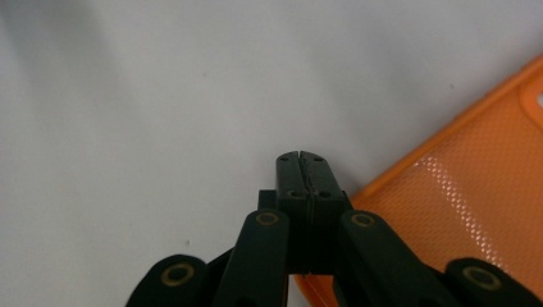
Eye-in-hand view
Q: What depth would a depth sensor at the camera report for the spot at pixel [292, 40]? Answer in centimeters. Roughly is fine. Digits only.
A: 12
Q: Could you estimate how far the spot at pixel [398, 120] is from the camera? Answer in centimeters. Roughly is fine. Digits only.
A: 11
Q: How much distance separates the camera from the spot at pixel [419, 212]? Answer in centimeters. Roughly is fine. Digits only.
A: 9
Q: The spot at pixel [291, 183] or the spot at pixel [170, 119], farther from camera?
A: spot at pixel [170, 119]
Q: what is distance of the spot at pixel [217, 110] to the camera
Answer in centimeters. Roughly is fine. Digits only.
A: 12
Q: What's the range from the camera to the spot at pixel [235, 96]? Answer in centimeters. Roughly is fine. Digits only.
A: 12
